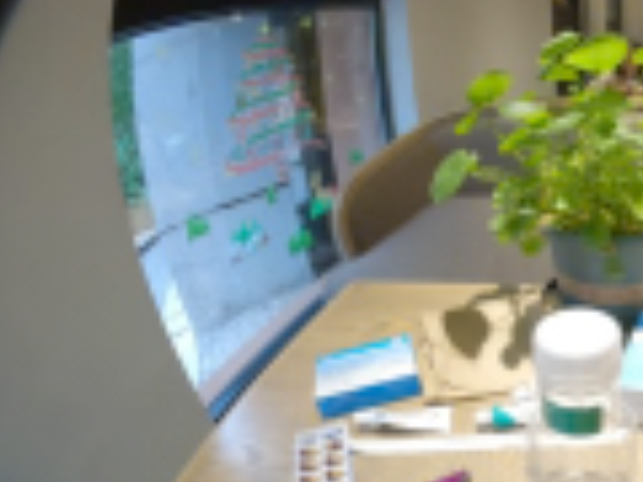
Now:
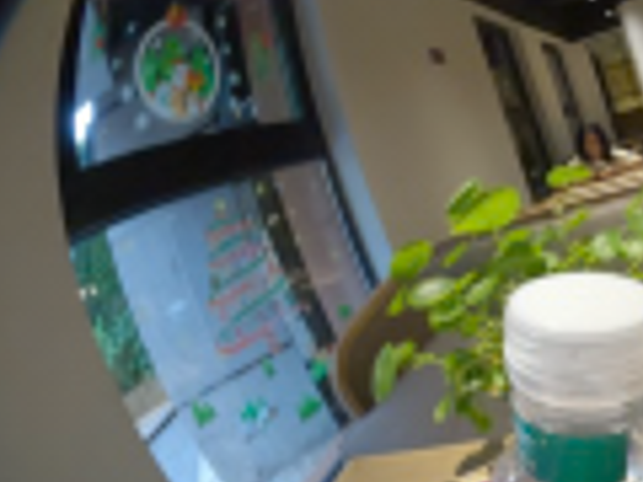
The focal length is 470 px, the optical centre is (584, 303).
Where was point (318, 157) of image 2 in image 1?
[368, 6]
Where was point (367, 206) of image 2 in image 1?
[403, 61]
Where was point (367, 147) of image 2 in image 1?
[417, 7]
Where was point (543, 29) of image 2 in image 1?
out of view
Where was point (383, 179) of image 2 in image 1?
[424, 40]
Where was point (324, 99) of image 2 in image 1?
out of view
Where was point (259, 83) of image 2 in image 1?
out of view
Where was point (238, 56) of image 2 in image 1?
out of view
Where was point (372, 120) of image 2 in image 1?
out of view
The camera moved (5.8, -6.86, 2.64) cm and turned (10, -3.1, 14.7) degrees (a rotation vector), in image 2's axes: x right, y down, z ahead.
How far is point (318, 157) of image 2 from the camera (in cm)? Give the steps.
Same point in image 1: (368, 6)
Lens distortion: too large to triangulate
Estimated depth ~ 146.3 cm
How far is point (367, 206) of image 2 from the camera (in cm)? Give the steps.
Same point in image 1: (403, 61)
Lens distortion: too large to triangulate
Estimated depth ~ 161.0 cm
